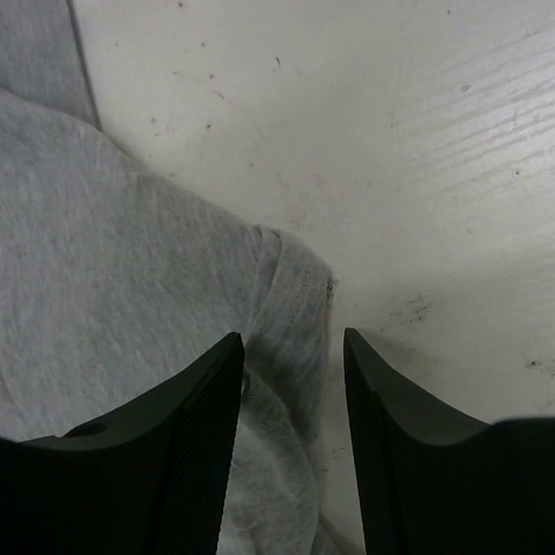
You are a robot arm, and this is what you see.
1. left shift needed to align gripper with the cloth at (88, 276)?
yep
2. How far must I push the gripper forward so the fingertips line up with the cloth in inches?
around 1.8 inches
